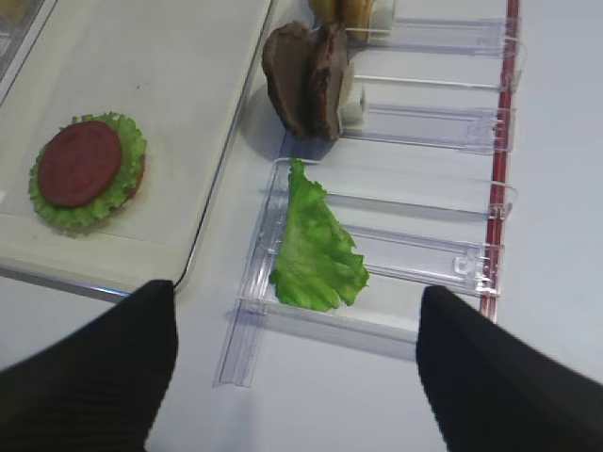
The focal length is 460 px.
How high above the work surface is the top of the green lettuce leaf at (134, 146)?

28 millimetres

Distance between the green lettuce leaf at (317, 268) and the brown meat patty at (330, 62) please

145 millimetres

